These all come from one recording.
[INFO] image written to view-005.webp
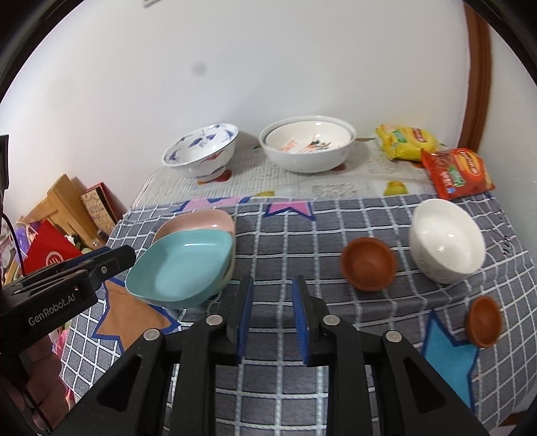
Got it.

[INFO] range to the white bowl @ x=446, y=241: 0.220 m.
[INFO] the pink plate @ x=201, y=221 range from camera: 0.320 m.
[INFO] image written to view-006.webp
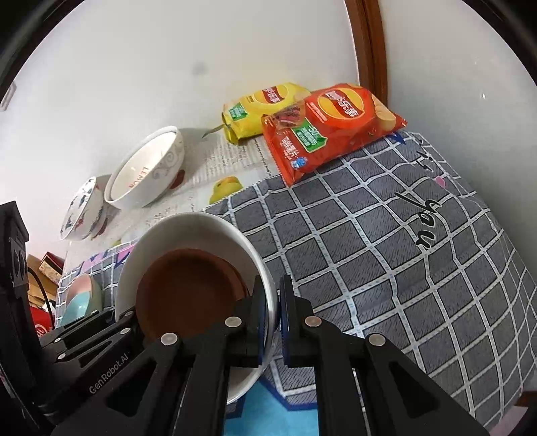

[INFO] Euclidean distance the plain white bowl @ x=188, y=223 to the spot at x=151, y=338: 0.080 m.
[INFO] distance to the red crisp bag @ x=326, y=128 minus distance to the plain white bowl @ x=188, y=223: 0.101 m.
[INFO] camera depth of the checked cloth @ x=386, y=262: 0.165 m.
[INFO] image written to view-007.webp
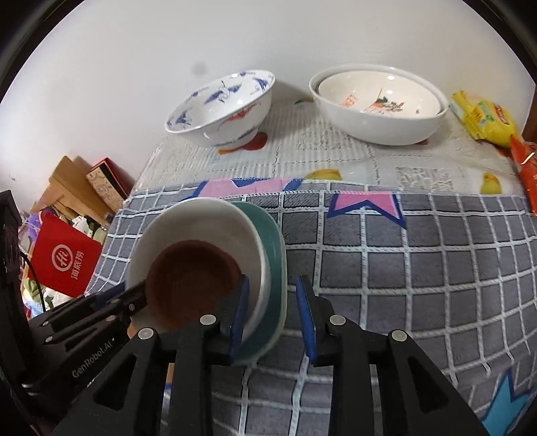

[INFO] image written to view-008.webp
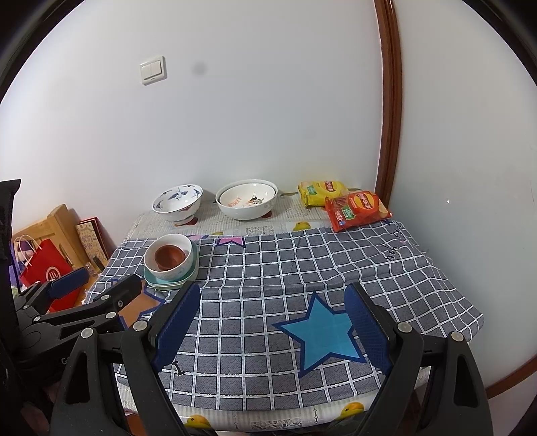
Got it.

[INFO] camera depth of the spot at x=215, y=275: 0.462 m.
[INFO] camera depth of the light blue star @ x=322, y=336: 0.328 m.
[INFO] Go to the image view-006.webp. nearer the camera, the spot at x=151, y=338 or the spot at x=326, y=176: The spot at x=151, y=338.
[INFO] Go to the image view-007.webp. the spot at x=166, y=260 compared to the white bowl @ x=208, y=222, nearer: The spot at x=166, y=260.
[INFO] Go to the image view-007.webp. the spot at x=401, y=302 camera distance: 0.144 m.
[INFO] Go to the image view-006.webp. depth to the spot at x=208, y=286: 0.119 m.
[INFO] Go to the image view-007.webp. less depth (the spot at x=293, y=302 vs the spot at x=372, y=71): The spot at x=293, y=302.
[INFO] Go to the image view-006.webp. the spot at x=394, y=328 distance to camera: 0.145 m.
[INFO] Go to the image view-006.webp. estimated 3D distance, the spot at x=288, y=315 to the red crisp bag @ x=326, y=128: 0.228 m.
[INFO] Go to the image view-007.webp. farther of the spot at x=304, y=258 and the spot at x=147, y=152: The spot at x=147, y=152.
